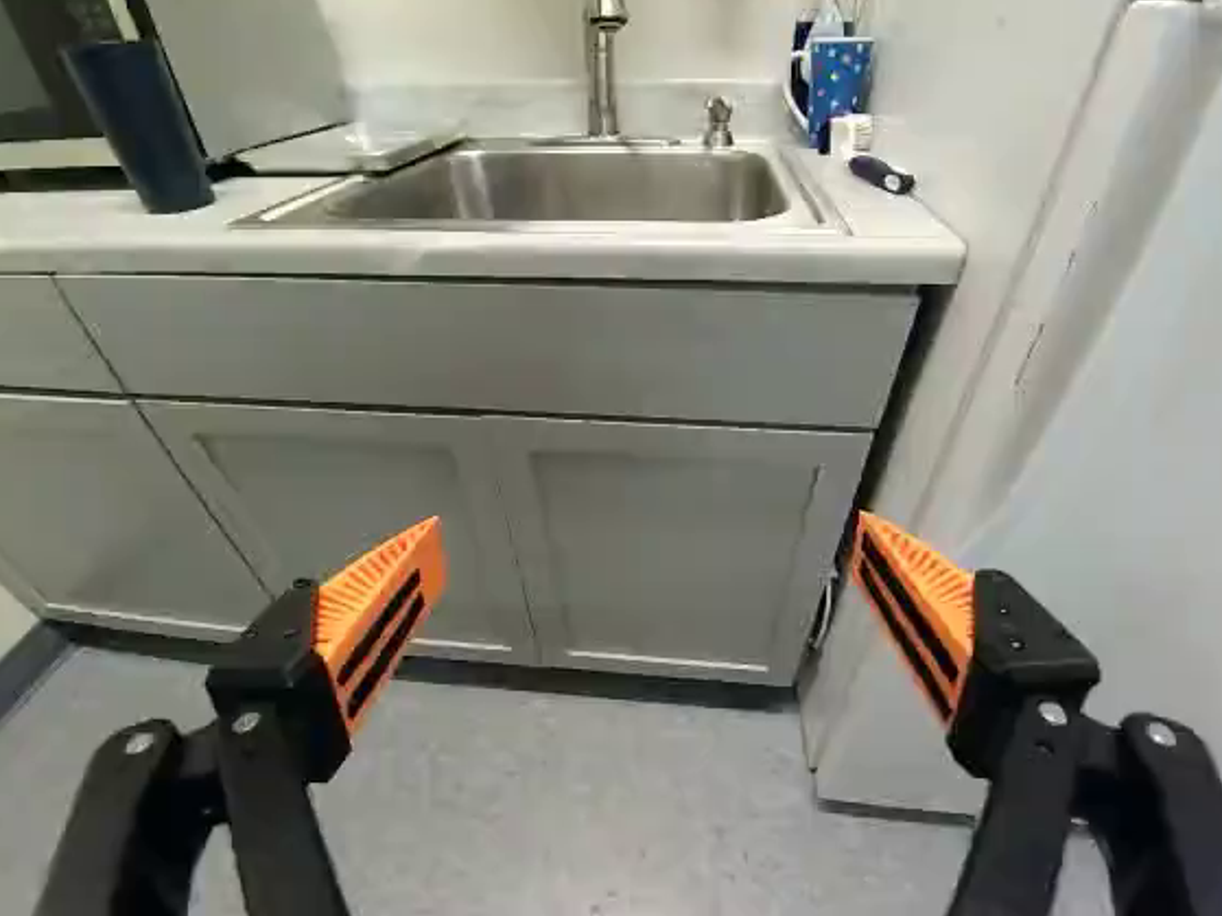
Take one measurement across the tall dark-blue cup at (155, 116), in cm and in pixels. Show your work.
Physical size ≈ 8.2 cm
Endpoints: (107, 140), (182, 103)
Size in pixels = √((182 − 107)² + (140 − 103)²) = 84 px
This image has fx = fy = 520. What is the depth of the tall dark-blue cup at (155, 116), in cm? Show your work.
Distance from the camera = focal length × physical size / size in pixels = 520 × 8.2 / 84 = 50.8 cm
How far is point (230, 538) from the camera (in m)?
0.794
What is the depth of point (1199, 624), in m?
0.453
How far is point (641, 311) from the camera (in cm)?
50.6
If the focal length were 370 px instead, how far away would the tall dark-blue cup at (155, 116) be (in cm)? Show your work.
Distance from the camera = focal length × physical size / size in pixels = 370 × 8.2 / 84 = 36.1 cm
